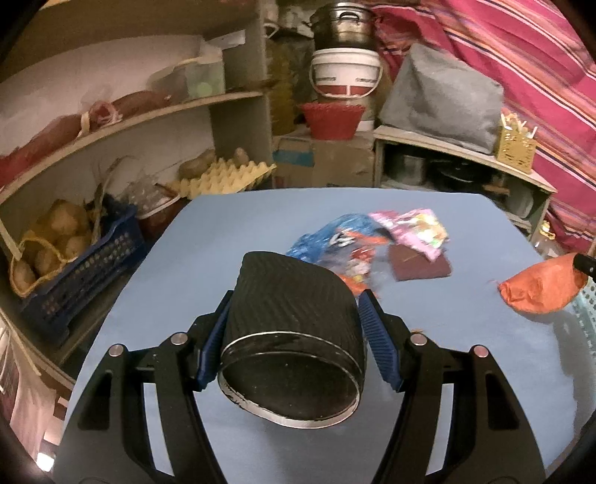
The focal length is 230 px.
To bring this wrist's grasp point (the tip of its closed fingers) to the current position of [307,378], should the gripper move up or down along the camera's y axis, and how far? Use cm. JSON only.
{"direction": "down", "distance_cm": 1.8}

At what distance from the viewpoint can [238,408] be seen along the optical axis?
0.15m

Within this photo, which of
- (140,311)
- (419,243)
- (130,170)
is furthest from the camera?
(130,170)

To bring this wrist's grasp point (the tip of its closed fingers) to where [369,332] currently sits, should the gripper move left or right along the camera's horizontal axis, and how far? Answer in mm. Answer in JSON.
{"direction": "right", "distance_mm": 32}

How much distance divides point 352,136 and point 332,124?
0.10m

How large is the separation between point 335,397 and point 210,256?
0.928 feet

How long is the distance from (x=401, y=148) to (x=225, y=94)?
67.0cm

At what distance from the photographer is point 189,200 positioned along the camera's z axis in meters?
0.64

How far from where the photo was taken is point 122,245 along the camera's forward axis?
364mm

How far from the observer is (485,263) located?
0.27 meters

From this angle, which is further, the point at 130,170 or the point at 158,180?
the point at 158,180

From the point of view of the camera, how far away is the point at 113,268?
350 mm

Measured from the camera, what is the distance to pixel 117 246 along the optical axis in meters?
0.35

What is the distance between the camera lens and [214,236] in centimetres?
35.5

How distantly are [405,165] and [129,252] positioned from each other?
92.0cm

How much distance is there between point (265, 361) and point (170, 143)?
0.80 m

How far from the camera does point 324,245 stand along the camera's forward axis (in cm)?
28.1

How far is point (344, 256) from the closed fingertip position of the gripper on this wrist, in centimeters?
11.1

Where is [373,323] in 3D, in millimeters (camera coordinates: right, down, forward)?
(32, 37, 90)

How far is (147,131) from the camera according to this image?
545 millimetres

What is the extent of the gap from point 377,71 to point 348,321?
1030mm

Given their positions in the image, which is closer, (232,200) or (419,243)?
(419,243)

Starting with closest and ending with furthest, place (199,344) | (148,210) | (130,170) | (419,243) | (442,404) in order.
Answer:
1. (199,344)
2. (442,404)
3. (419,243)
4. (148,210)
5. (130,170)

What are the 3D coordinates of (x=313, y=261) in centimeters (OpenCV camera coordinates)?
(1.7, 2.7, 26.4)

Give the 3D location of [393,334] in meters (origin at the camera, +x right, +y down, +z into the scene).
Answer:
(0.036, 0.037, 0.076)

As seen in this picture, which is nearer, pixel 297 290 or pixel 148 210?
pixel 297 290

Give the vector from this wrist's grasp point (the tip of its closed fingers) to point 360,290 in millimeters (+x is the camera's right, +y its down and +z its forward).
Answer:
(62, 19, 91)
